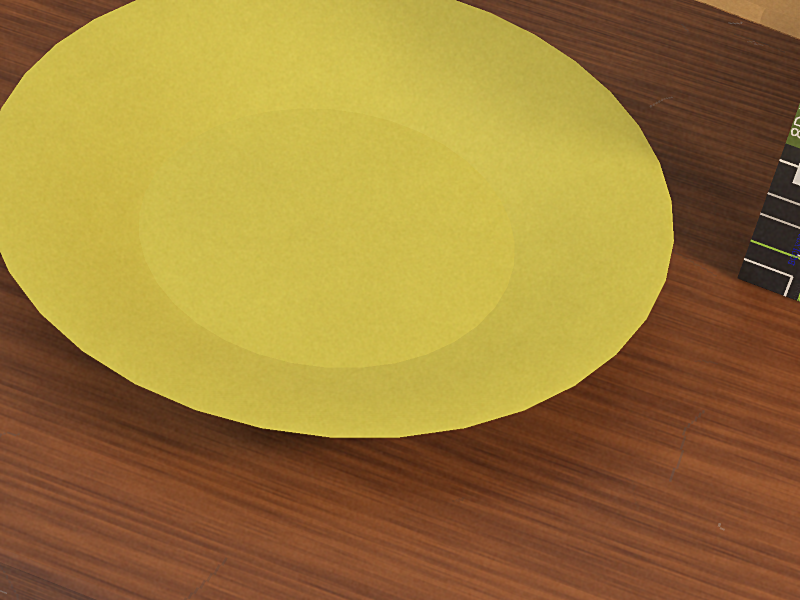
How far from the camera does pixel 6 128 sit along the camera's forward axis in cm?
43.1

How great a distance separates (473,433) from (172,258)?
88 millimetres

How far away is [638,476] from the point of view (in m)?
0.41

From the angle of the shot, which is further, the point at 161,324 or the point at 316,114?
the point at 316,114

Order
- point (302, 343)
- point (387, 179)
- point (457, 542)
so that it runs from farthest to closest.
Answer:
point (387, 179)
point (302, 343)
point (457, 542)

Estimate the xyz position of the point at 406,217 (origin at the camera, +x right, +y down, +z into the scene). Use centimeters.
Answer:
(0.2, -2.1, 45.3)

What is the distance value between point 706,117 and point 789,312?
79 millimetres

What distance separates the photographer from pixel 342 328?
423mm

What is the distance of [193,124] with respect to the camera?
467mm

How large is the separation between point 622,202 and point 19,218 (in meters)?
0.15

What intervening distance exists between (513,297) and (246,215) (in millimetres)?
72

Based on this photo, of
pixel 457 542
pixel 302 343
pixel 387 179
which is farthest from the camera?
pixel 387 179

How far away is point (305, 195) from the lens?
455 mm

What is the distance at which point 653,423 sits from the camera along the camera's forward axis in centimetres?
41.8

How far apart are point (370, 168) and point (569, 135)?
0.05 m

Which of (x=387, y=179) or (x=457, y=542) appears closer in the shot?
(x=457, y=542)

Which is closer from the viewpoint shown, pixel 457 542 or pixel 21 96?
pixel 457 542

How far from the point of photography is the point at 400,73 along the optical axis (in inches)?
19.11

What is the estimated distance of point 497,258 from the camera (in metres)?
0.45

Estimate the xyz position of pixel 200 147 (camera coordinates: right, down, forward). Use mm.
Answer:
(-53, -40, 463)

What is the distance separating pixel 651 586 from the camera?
1.261 feet

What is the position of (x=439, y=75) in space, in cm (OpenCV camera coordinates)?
(1.1, -6.2, 48.4)

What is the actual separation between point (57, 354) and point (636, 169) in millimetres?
155
